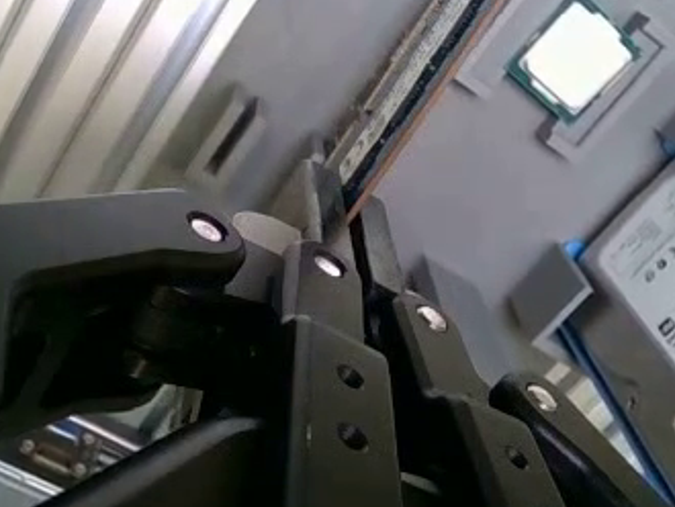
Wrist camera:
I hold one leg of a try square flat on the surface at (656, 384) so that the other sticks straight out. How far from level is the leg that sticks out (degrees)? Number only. 5
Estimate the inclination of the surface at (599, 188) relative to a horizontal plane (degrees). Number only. 0
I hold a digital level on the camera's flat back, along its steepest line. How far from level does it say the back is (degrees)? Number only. 28
